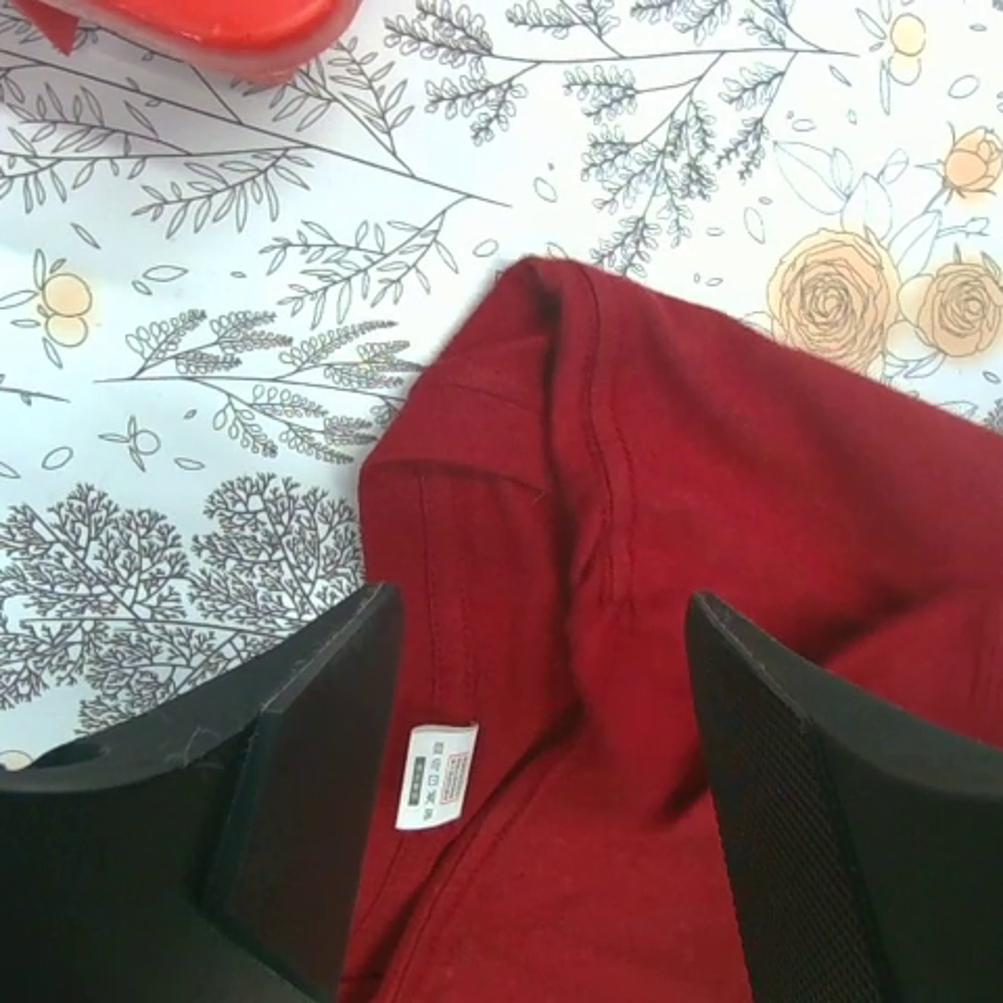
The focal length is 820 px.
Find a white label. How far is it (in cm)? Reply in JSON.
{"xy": [437, 772], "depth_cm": 20.6}
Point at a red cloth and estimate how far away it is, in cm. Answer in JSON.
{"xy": [609, 450], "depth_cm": 19.8}
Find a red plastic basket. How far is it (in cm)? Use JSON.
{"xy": [255, 40], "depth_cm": 11.5}
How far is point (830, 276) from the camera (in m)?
0.220
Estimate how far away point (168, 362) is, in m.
0.191
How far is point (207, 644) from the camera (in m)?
0.204
